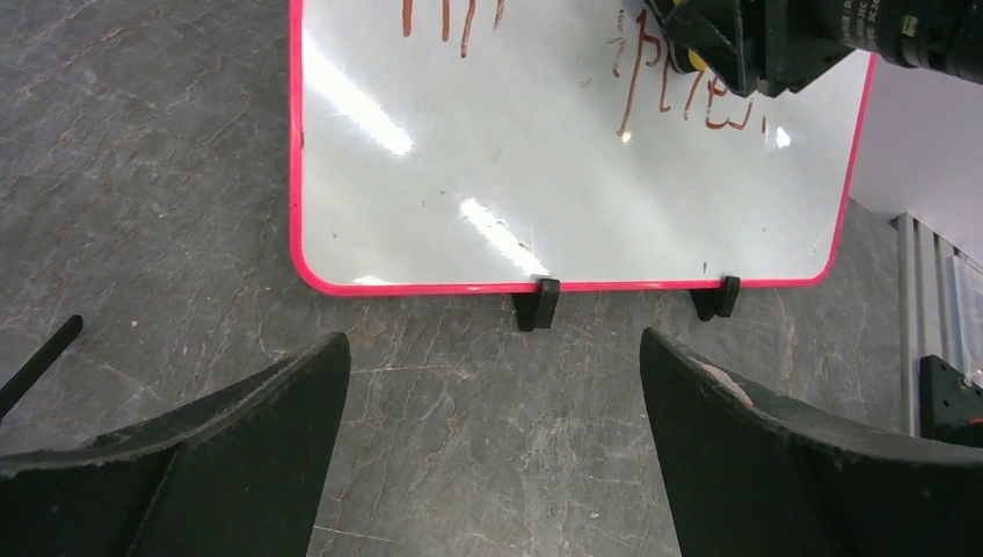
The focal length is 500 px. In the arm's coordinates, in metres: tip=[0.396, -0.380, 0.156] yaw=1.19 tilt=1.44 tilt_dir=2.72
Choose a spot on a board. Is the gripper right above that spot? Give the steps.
Board: pixel (556, 174)
Where the gripper would land: (412, 450)
Error right in the picture ≈ 0.060 m
Error up in the picture ≈ 0.144 m
Picture right, in the arm's axes = (cos(yaw), sin(yaw)) = (cos(1.19), sin(1.19)) = (0.372, 0.928)
Picture up, in the arm's axes = (-sin(yaw), cos(yaw)) = (-0.928, 0.372)
Move = error right × picture right + error up × picture up = 0.060 × (0.372, 0.928) + 0.144 × (-0.928, 0.372) = (-0.111, 0.109) m
Target = tip + move = (0.396, -0.380) + (-0.111, 0.109) = (0.285, -0.271) m
Distance to move = √((-0.111)² + 0.109²) = 0.156 m
Lined up (within 0.02 m)? 0.156 ≥ 0.02, so no
